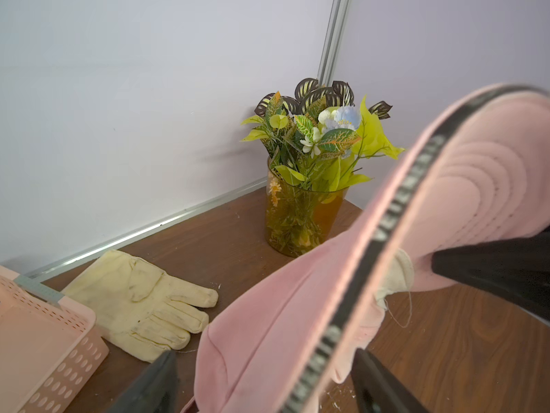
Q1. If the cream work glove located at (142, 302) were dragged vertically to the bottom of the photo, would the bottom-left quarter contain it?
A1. yes

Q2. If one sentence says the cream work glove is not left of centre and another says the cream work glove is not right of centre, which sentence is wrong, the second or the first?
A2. the first

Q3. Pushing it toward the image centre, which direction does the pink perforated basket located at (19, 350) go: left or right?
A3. right

